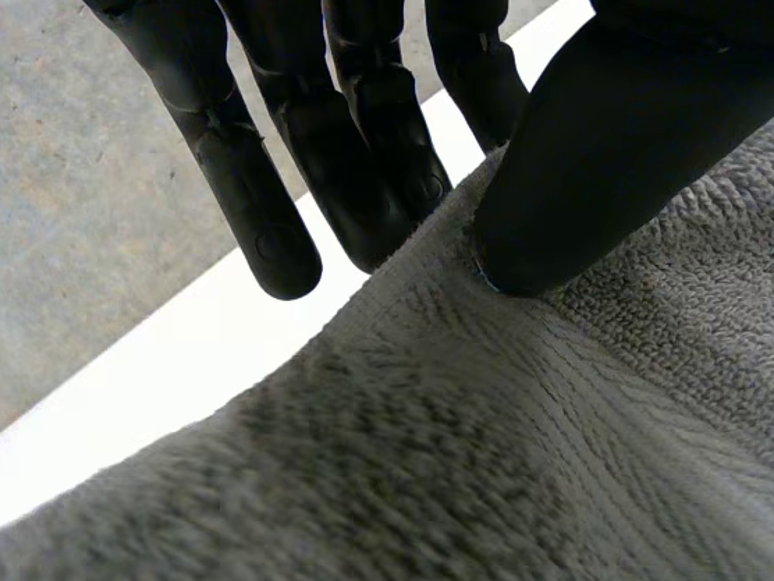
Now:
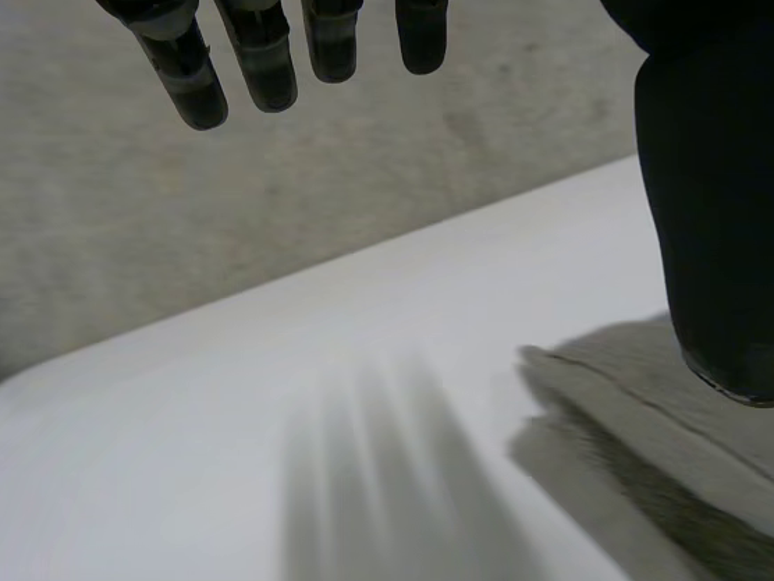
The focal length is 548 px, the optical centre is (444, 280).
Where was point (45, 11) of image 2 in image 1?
out of view
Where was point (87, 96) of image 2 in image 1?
out of view
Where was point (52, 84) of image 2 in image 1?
out of view
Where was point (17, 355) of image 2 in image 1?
out of view
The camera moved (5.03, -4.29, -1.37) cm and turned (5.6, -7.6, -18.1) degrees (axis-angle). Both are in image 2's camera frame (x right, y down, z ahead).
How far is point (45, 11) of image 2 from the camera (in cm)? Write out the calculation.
In image 1: out of view, so can't triangulate
Depth ≈ 51.3 cm
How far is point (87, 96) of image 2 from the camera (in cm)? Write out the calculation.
In image 1: out of view, so can't triangulate
Depth ≈ 54.1 cm
